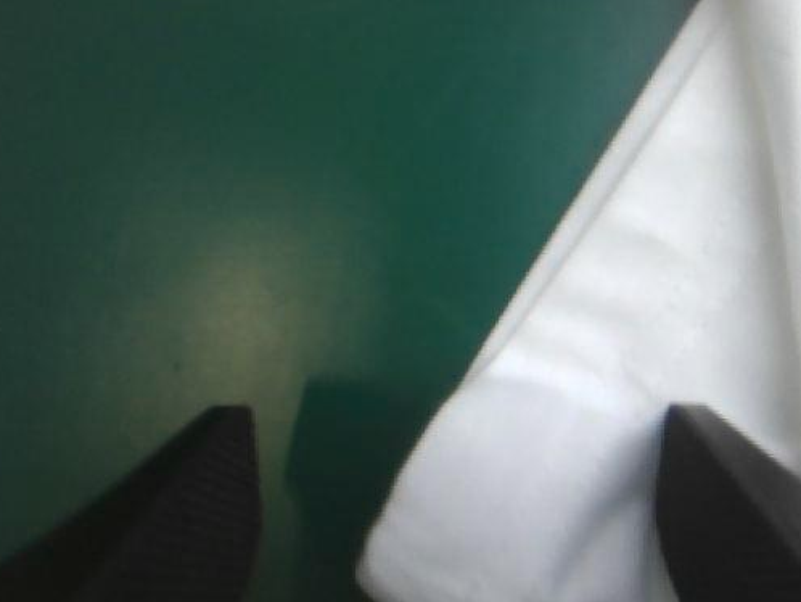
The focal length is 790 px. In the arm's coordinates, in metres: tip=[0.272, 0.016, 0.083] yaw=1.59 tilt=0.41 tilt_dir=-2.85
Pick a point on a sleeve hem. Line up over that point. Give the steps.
Sleeve hem: pixel (481, 554)
Where the gripper would land: (473, 453)
Gap right in the picture ≈ 0.001 m
Gap up in the picture ≈ -0.015 m
Picture right, in the arm's axes = (cos(yaw), sin(yaw)) = (cos(1.59), sin(1.59)) = (-0.019, 1.000)
Picture up, in the arm's axes = (-sin(yaw), cos(yaw)) = (-1.000, -0.019)
Move = gap right × picture right + gap up × picture up = 0.001 × (-0.019, 1.000) + (-0.015) × (-1.000, -0.019) = (0.015, 0.001) m
Target = tip + move = (0.272, 0.016) + (0.015, 0.001) = (0.287, 0.017) m
Length of the move = √(0.015² + 0.001²) = 0.015 m
Lined up before the move (within 0.02 m)? 0.015 < 0.02, so yes
